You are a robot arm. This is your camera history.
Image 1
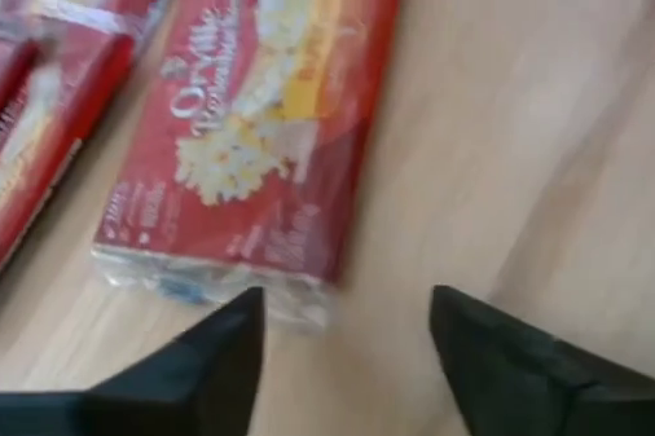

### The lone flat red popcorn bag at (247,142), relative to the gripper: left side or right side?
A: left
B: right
A: left

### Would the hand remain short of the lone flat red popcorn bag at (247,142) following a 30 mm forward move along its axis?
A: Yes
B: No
A: Yes

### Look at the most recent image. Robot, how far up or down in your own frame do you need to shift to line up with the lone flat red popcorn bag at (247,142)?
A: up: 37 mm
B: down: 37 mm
A: up: 37 mm

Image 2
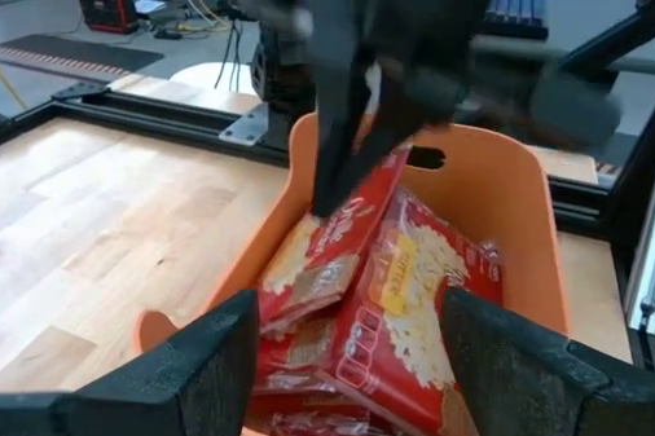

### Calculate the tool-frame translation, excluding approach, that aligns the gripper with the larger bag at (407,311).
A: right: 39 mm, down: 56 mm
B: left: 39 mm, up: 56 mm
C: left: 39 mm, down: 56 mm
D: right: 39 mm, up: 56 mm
A: right: 39 mm, down: 56 mm

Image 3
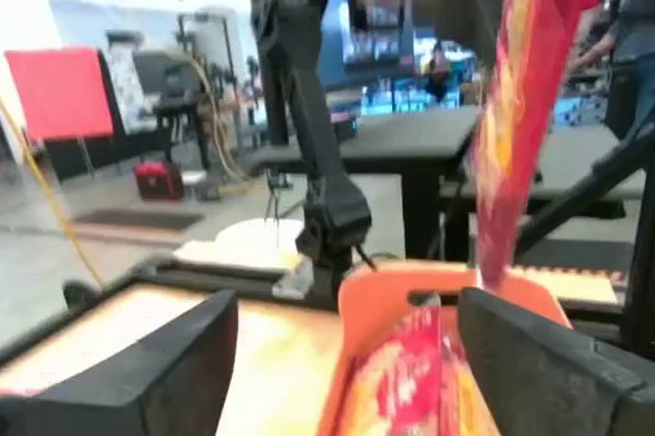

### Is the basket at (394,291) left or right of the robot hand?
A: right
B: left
A: right

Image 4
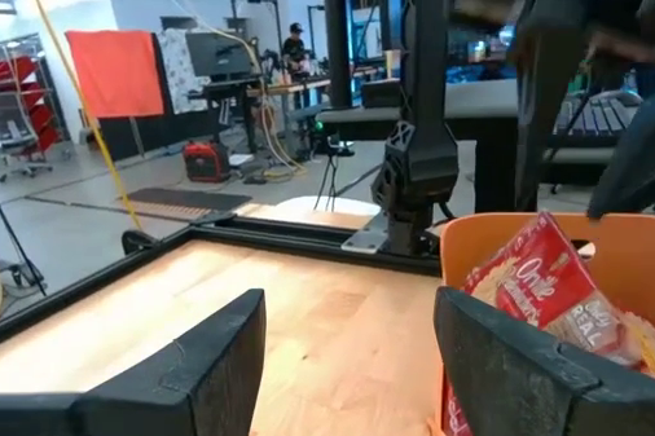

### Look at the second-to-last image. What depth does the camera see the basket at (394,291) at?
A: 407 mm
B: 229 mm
A: 407 mm

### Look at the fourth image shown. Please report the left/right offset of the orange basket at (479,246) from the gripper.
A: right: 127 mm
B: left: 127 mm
A: right: 127 mm

